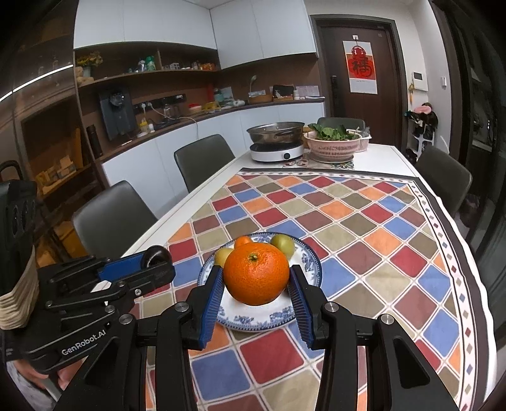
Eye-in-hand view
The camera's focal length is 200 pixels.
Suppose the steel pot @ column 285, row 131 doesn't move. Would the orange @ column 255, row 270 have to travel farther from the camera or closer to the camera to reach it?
farther
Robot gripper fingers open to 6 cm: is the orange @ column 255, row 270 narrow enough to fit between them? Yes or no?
yes
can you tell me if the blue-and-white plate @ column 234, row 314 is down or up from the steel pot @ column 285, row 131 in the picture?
down
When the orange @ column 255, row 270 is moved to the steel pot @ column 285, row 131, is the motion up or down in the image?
up
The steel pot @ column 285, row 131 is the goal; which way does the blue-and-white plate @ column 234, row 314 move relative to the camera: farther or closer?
farther
